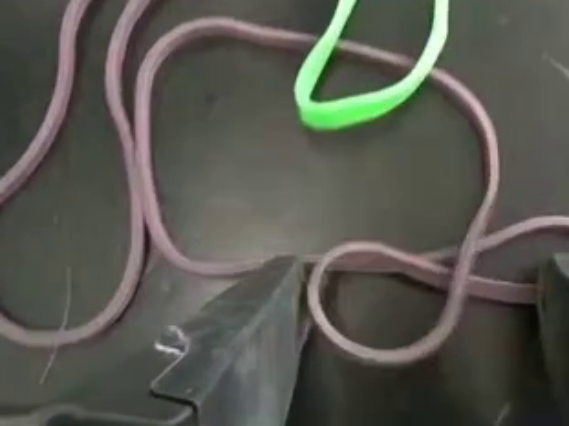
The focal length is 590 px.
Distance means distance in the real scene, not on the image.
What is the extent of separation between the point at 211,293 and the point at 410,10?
0.07 meters

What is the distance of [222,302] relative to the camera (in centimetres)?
8.6

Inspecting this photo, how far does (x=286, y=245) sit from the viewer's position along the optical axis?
0.12m

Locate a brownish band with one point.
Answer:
(343, 264)

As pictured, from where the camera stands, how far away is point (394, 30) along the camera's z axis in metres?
0.12

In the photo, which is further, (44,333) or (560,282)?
(44,333)

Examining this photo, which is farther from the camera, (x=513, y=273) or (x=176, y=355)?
(x=513, y=273)

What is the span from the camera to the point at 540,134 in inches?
4.59

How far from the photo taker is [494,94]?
12.0 centimetres

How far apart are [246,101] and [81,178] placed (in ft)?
0.12

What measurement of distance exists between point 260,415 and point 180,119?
6.8 centimetres

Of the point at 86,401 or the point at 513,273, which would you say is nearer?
the point at 86,401

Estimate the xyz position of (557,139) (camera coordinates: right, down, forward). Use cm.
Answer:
(5.6, -1.5, 11.6)

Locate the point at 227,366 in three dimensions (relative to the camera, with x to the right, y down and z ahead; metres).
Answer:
(-0.006, 0.017, 0.067)

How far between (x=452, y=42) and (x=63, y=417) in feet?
0.36

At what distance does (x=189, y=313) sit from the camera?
0.382ft

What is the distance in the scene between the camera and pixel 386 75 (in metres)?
0.12

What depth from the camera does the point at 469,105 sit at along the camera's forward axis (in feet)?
0.39
